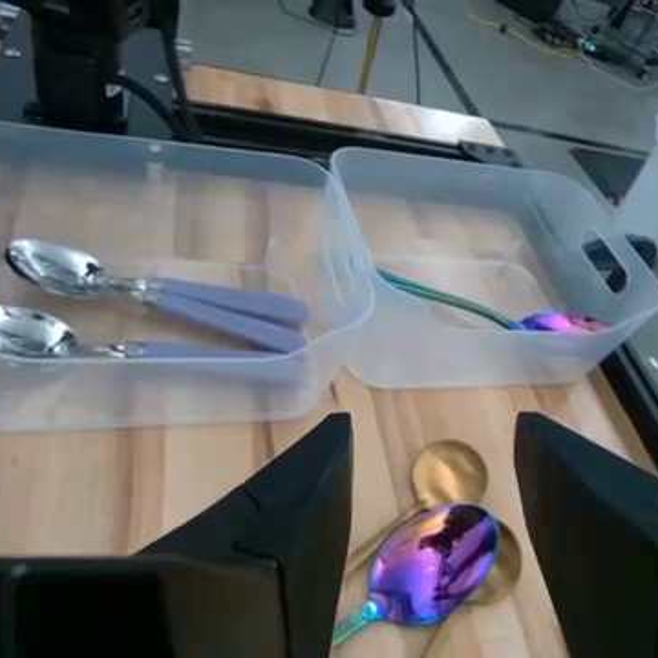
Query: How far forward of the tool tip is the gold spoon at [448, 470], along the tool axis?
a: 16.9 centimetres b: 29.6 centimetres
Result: a
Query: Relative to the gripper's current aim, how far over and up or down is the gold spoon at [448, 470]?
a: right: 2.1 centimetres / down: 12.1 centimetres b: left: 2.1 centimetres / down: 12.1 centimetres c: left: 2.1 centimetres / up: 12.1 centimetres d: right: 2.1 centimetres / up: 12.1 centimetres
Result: a
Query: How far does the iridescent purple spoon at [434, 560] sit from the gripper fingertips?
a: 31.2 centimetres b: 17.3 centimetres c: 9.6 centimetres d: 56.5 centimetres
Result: b
